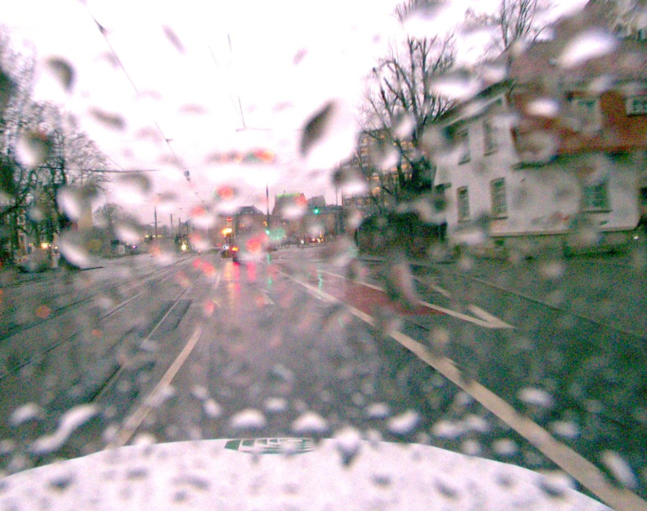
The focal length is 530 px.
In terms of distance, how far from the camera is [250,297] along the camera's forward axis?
5471 cm

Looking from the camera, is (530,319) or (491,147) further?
(491,147)

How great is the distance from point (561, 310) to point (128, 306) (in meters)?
9.82

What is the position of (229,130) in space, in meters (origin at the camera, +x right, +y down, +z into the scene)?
(-5.78, -7.41, 31.07)

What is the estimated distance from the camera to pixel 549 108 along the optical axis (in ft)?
82.4

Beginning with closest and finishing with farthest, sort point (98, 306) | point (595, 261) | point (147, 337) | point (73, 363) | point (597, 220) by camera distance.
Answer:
1. point (73, 363)
2. point (147, 337)
3. point (98, 306)
4. point (595, 261)
5. point (597, 220)

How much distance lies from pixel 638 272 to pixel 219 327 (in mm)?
12709

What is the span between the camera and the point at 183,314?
10957 mm

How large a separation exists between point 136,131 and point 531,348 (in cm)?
2715

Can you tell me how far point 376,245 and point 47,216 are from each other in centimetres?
2673

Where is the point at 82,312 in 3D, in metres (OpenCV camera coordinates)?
(-5.68, 1.32, 11.79)

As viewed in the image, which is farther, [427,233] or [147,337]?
[427,233]

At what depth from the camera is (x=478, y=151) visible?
2877 centimetres

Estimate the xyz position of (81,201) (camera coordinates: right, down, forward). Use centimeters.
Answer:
(-2017, -447, 4147)

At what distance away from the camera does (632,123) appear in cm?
2574

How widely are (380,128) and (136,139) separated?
21854 mm

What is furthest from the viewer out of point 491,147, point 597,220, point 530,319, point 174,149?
point 174,149

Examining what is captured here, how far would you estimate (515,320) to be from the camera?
32.9ft

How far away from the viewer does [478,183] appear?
28767 mm

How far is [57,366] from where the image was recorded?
6559 mm

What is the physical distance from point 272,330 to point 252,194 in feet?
168

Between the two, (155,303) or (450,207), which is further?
(450,207)

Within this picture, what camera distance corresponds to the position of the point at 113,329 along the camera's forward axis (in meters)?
9.19
